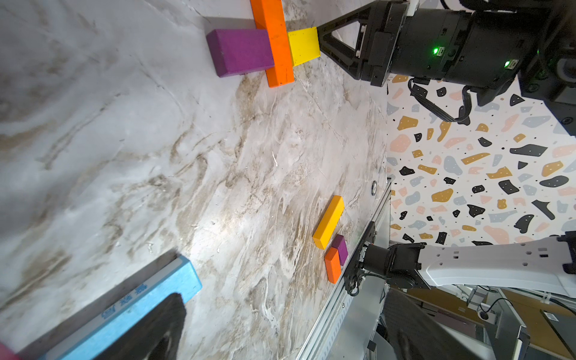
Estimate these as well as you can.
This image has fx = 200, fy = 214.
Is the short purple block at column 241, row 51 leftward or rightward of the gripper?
left
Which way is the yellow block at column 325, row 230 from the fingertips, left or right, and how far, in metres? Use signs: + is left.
-0.066
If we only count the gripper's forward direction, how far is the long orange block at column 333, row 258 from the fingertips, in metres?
0.209
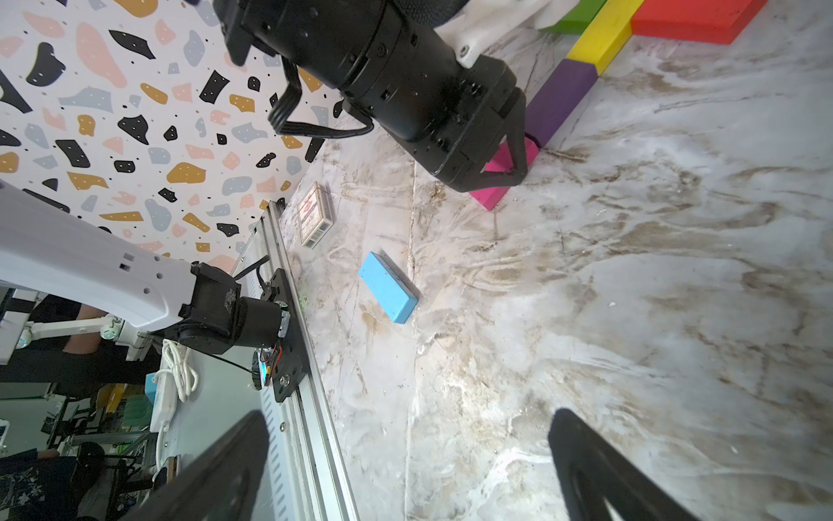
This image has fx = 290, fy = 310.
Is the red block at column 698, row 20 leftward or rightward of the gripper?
right
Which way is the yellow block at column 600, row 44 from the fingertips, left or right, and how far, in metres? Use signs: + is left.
-0.140
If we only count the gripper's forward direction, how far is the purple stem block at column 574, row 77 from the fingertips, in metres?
0.198
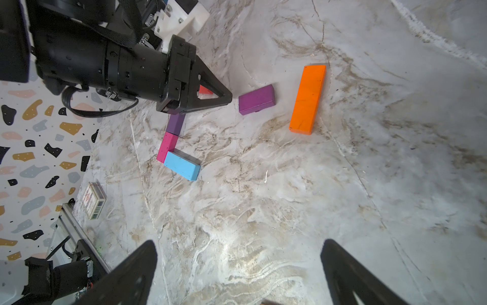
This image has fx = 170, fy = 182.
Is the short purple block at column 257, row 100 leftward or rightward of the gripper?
right
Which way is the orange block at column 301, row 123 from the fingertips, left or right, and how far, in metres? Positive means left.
-0.081
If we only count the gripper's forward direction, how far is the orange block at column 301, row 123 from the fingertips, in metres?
0.158
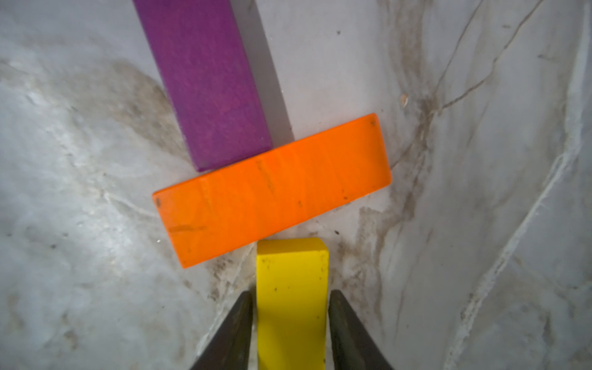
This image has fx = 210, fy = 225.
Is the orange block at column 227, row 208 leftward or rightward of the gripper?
left
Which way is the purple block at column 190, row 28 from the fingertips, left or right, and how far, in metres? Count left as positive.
0.034
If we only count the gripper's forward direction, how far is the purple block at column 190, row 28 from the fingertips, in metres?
0.018
